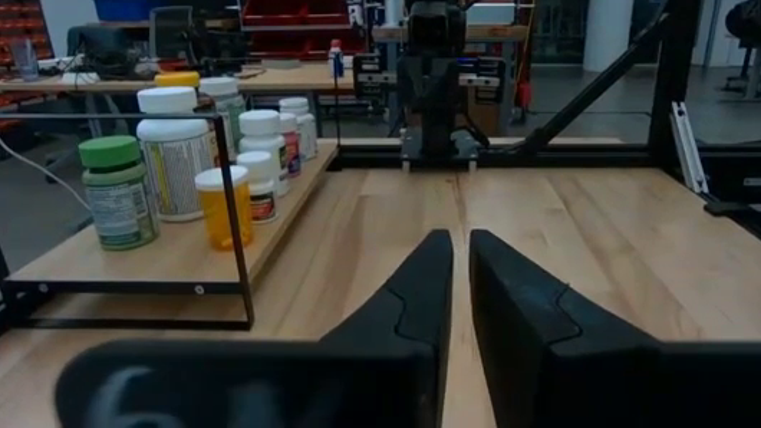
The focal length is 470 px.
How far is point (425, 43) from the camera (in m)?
0.568
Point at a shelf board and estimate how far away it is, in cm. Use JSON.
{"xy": [178, 260], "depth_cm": 39.8}
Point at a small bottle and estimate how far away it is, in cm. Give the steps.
Position in the image: (257, 161)
Edges: (254, 150), (271, 219)
Apparent size = sqrt((271 - 254)^2 + (219 - 150)^2) = 71 px
Actual size ≈ 7.1 cm
Distance = focal length * actual size / apparent size = 470 * 7.1 / 71 = 47.0 cm
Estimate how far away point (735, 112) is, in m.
3.903
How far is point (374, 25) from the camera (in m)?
2.572
